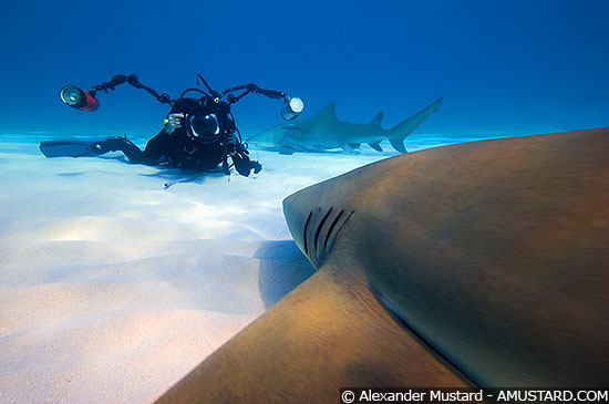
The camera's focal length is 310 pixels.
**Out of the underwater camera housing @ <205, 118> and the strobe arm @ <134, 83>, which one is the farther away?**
strobe arm

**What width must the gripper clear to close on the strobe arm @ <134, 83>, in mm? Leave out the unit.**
60

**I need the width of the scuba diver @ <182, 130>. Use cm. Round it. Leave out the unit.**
53

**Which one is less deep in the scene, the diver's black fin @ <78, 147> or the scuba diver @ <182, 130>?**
scuba diver

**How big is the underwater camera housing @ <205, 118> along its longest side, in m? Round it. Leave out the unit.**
0.34

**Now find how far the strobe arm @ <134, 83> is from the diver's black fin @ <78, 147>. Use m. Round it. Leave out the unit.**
0.82

